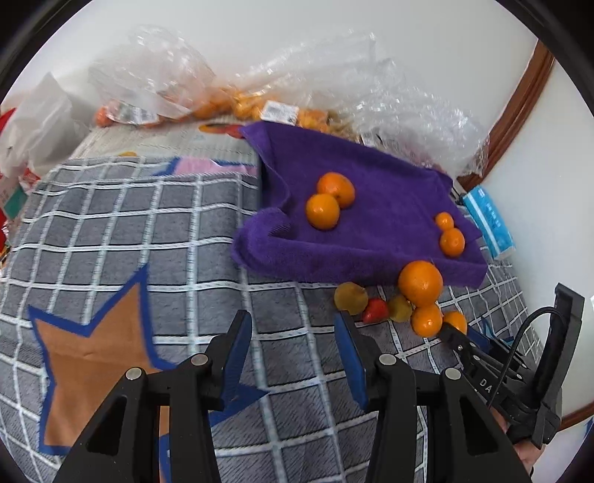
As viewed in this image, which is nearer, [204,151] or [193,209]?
[193,209]

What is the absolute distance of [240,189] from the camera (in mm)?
218

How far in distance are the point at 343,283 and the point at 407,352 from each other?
3.61 inches

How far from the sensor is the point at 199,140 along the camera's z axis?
0.832 ft

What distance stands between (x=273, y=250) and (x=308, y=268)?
32 mm

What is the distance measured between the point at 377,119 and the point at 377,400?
0.399 metres

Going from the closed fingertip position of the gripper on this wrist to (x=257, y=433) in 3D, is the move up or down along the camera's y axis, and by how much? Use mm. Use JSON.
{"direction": "down", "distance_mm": 73}

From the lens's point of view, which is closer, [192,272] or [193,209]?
[192,272]

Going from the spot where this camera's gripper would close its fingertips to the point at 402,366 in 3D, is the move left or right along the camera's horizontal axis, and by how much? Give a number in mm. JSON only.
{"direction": "right", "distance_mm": 41}

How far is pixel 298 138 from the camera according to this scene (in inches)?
10.82

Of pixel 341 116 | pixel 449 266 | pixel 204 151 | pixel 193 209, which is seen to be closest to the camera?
pixel 193 209

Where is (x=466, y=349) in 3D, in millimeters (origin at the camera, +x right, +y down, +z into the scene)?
(157, 82, 149)

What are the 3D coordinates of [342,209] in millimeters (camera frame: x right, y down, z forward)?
(55, -54, 246)

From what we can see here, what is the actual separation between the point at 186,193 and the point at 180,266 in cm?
8.2

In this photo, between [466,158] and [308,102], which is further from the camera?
[466,158]

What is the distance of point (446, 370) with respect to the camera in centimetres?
6.3

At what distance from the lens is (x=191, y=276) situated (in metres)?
0.157

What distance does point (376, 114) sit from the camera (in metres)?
0.315

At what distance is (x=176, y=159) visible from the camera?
22.2 centimetres

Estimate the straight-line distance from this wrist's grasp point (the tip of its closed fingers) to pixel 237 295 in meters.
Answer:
0.050

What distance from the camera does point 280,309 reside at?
167 millimetres

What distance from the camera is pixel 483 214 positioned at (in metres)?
0.349

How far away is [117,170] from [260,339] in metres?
0.237

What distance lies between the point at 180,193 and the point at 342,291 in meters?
0.175

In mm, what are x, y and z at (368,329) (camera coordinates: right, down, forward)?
(65, 60, 179)

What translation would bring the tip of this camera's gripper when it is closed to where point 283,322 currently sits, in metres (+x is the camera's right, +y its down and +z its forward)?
(-0.007, 0.012, 0.031)

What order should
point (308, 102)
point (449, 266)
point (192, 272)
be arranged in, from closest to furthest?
point (192, 272)
point (449, 266)
point (308, 102)
